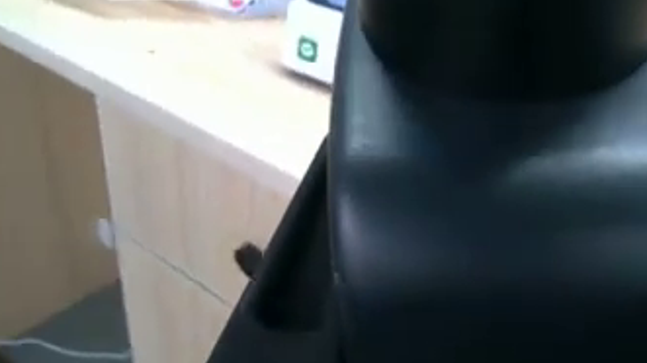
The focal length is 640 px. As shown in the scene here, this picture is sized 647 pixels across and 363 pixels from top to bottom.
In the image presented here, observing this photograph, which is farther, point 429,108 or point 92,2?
point 92,2

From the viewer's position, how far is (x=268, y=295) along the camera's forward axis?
0.088 m

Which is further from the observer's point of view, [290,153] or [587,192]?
[290,153]

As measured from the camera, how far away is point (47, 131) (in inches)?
52.43

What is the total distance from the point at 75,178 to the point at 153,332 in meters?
0.844

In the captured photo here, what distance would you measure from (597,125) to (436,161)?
0.055 feet

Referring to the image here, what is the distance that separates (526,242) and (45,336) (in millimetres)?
1606

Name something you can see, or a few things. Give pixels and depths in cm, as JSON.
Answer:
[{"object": "black bottle", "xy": [526, 106], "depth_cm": 6.2}]

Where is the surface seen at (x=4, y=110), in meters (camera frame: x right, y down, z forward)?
(-0.574, -0.133, 1.267)

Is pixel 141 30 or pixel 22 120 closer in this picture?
pixel 141 30

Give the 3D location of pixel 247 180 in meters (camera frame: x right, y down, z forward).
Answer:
(-0.047, -0.001, 0.424)

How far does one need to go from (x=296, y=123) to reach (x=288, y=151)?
0.036 meters

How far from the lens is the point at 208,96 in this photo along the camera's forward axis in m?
0.476

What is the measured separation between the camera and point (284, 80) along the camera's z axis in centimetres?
50.1

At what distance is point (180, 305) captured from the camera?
1.901 ft

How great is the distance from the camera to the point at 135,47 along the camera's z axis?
541 mm

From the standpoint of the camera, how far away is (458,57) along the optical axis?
61mm

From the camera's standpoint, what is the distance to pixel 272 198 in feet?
1.360
